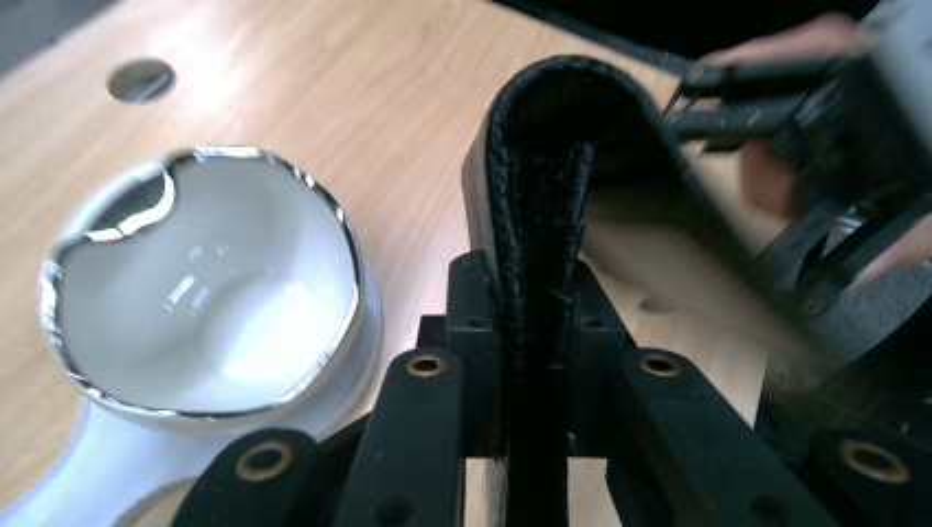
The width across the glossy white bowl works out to 16.1 cm.
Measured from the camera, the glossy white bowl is 27.7 cm away.
